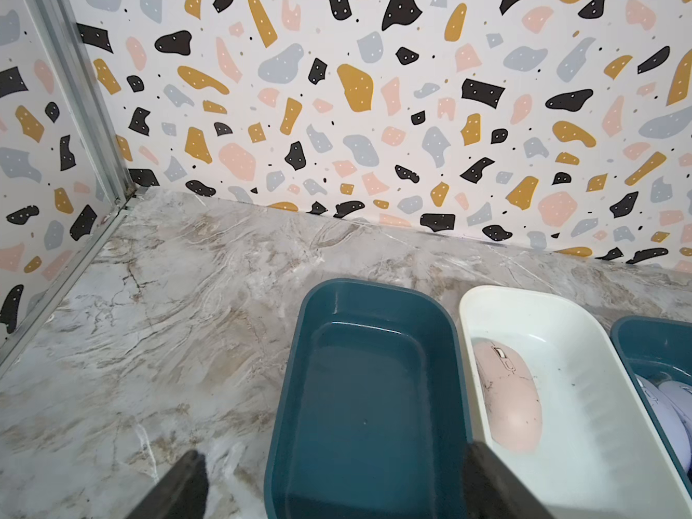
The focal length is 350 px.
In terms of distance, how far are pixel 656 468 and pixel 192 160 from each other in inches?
24.70

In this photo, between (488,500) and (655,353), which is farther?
(655,353)

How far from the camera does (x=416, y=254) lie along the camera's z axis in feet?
1.735

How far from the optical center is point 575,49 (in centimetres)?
41.3

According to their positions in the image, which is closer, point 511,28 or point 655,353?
point 511,28

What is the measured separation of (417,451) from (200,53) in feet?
1.616

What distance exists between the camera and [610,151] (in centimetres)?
48.5

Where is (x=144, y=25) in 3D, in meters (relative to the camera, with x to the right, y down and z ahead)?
(-0.244, -0.264, 0.413)

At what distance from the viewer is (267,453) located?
320 millimetres

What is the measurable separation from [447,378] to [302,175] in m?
0.341

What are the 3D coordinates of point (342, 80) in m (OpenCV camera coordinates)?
(-0.006, -0.210, 0.445)

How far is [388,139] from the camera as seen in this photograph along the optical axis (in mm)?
492

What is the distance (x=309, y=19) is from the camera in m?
0.403

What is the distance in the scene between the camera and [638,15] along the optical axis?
0.390m

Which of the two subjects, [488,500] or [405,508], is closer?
[488,500]

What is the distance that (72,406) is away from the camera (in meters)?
0.322

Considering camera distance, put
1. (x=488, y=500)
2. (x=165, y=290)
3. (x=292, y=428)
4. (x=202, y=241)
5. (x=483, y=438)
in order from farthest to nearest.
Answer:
(x=202, y=241), (x=165, y=290), (x=292, y=428), (x=483, y=438), (x=488, y=500)

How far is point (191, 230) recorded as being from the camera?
0.496 metres

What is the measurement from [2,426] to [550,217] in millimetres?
711

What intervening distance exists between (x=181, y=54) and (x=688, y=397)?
68.0 centimetres

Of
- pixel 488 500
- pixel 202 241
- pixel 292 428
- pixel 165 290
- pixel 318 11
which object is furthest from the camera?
pixel 202 241

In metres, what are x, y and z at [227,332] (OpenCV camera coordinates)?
(-0.139, 0.080, 0.397)

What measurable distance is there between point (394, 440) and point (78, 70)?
556 mm
